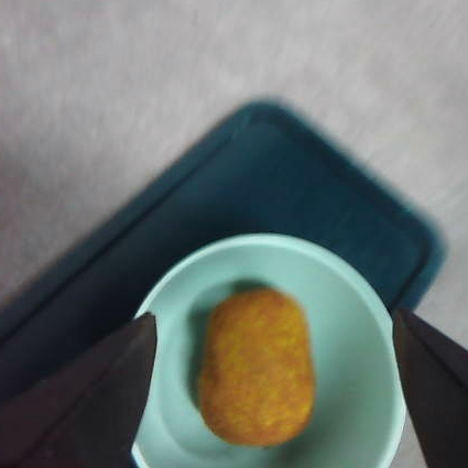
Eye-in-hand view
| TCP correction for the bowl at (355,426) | Right: 3 centimetres; down: 10 centimetres |
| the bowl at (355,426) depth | 23 centimetres |
